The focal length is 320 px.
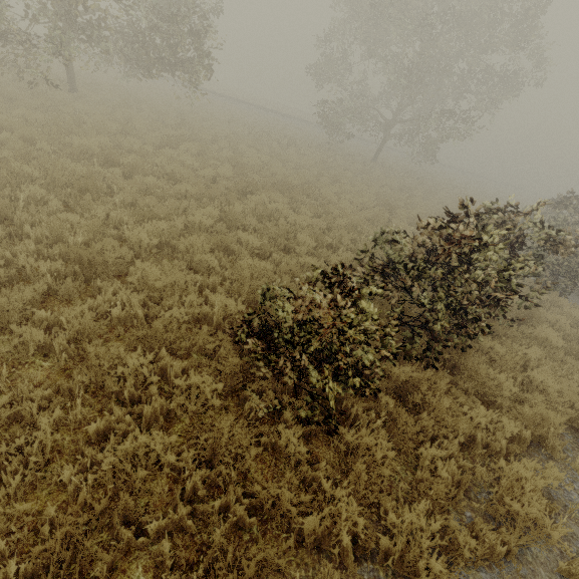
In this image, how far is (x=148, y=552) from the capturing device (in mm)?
2829

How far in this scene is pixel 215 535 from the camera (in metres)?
2.81

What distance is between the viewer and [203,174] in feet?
37.2

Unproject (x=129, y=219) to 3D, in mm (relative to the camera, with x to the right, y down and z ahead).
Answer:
(-3476, -1518, 6913)

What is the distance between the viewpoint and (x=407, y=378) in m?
5.34

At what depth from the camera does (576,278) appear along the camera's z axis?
460 inches

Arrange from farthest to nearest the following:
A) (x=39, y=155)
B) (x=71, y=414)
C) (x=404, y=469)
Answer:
1. (x=39, y=155)
2. (x=404, y=469)
3. (x=71, y=414)

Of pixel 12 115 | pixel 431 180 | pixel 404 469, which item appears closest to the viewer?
pixel 404 469

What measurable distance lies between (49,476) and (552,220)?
61.6 ft

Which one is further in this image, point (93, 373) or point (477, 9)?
point (477, 9)

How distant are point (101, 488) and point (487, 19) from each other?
2797 cm

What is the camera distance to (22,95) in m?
12.3

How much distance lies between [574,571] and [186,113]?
23829 millimetres

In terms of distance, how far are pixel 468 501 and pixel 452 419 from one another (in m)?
1.02

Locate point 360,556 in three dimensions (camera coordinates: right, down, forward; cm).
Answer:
(74, 280, 330)

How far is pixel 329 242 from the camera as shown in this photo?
32.2ft

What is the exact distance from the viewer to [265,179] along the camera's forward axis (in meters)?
13.8

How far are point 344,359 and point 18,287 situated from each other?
4.93 metres

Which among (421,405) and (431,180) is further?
(431,180)

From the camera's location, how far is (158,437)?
10.4ft

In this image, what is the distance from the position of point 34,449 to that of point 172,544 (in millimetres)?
1547

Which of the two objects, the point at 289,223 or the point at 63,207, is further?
the point at 289,223

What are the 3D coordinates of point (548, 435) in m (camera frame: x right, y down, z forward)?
(4.44, 2.51, 5.59)
